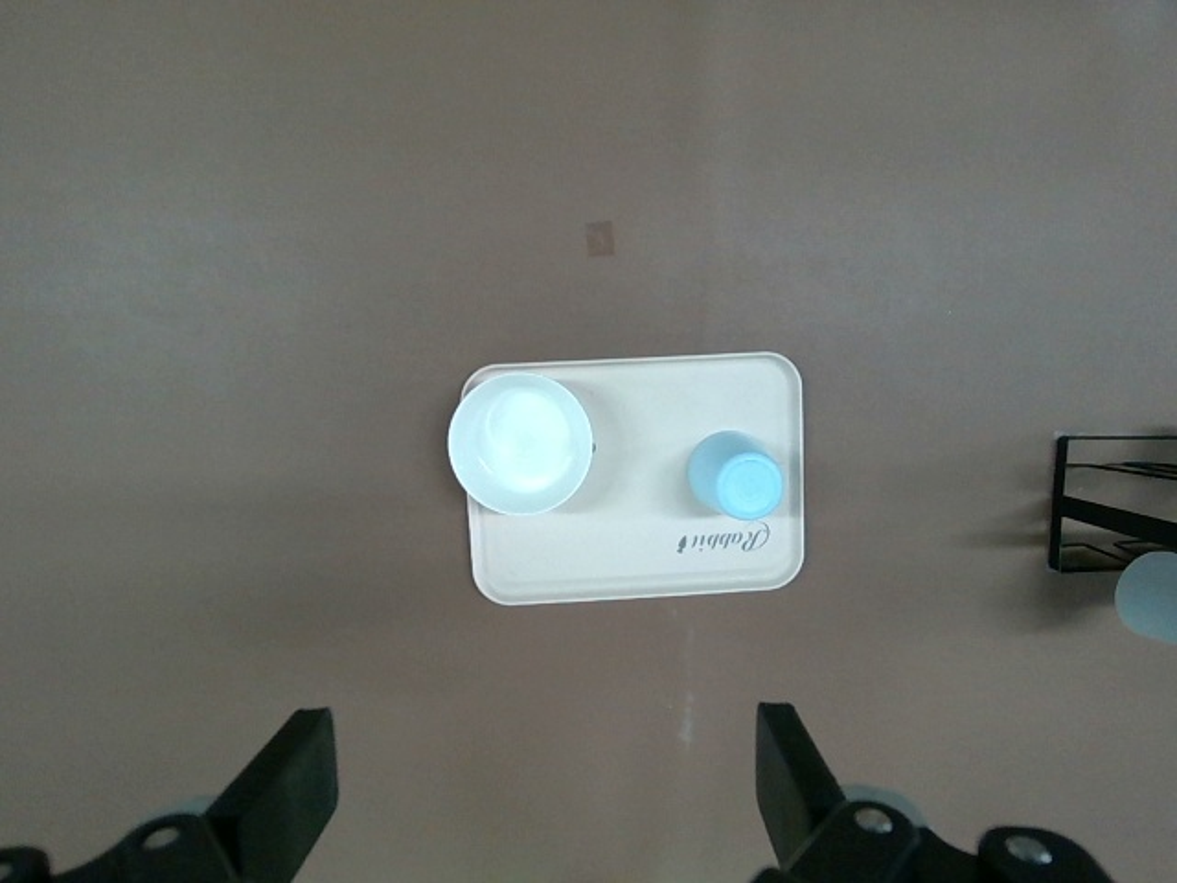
true width of the pale whitish cup at (521,431) (centimeters): 12
